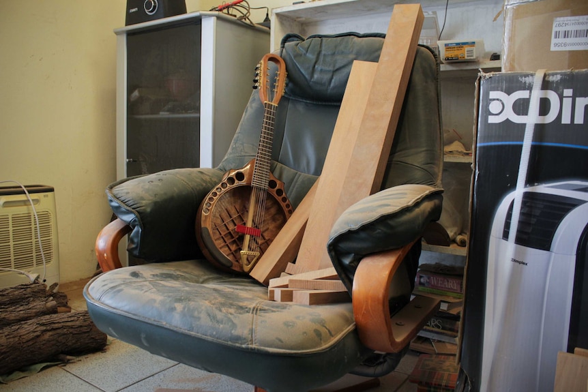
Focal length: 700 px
The picture puts the leather chair backrest at (322, 108) at a depth of 6.1 feet.
The estimated depth of the wooden plank at (371, 129) from the camera is 5.4 feet.
The real-world distance between the spot at (366, 185) and the short wood block at (305, 275) is approximately 0.9 feet.
